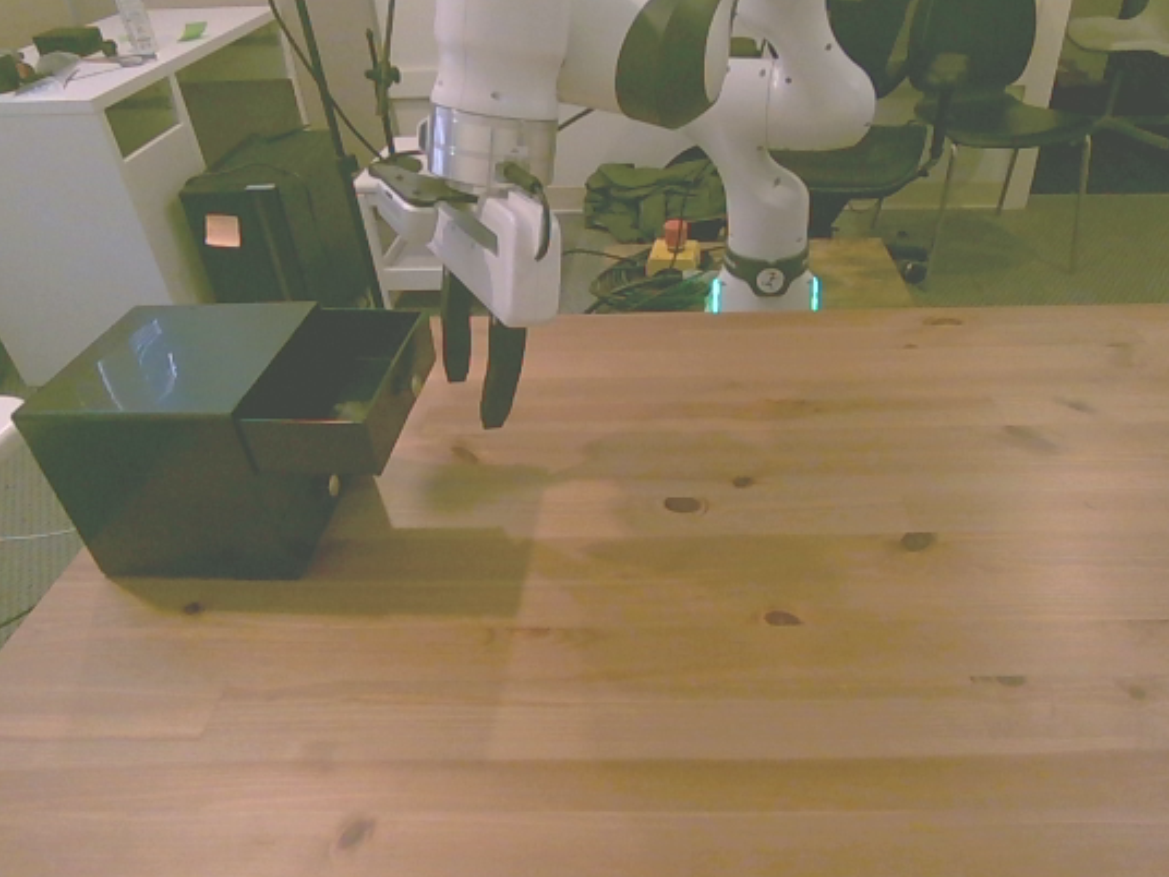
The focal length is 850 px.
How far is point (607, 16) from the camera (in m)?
0.576
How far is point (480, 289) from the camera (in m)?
0.581
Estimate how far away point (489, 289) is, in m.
0.567
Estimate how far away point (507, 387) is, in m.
0.612
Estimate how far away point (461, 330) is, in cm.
68.0
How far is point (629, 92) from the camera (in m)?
0.589
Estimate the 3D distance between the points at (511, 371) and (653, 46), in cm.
24.2
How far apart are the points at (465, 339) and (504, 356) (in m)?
0.101
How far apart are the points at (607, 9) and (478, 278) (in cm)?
20.2
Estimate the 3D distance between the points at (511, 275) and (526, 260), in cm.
1.4
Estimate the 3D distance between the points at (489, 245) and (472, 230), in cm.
3.6
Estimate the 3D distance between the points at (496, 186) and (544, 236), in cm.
6.4
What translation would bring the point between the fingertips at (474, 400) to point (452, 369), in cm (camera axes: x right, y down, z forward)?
-2.3, -2.4, 2.5
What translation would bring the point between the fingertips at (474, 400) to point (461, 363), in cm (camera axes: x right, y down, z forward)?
-1.6, -2.9, 2.6
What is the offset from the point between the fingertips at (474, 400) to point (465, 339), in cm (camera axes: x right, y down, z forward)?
-1.1, -4.9, 1.9
